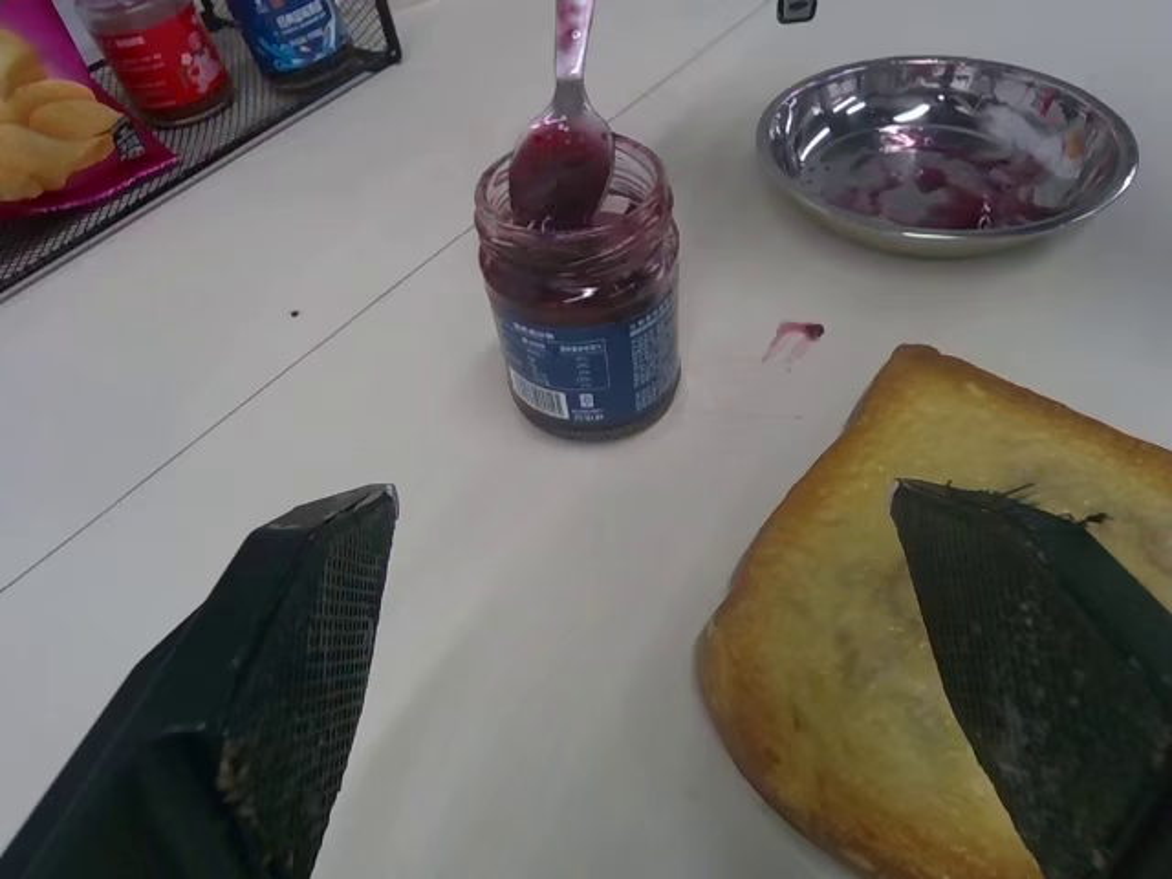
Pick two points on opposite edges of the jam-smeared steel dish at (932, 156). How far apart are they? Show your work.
True size ≈ 13.7 cm
Edge pixels: (760, 156), (1138, 156)
Size in the image = 1138 − 760 = 378 px
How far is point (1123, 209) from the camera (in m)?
0.285
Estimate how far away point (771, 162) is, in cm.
29.4
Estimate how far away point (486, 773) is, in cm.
17.6
